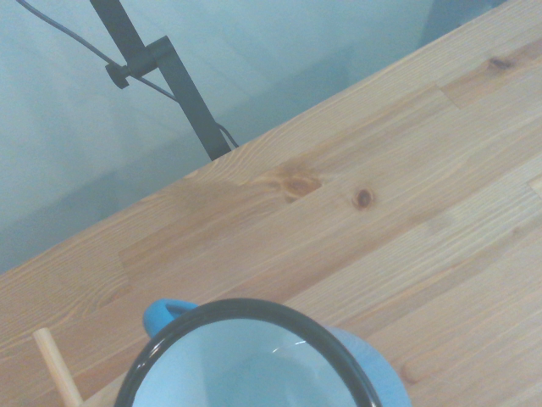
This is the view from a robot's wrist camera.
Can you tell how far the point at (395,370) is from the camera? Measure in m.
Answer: Estimated at 0.391 metres.
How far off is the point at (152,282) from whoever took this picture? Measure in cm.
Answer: About 46.5 centimetres.
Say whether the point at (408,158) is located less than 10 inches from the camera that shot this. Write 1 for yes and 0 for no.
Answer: 0
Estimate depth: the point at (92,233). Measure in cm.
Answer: It's 50.2 centimetres away.
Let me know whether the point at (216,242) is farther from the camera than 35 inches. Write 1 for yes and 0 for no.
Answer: 0
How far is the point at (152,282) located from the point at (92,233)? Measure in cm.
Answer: Looks like 8.7 centimetres.
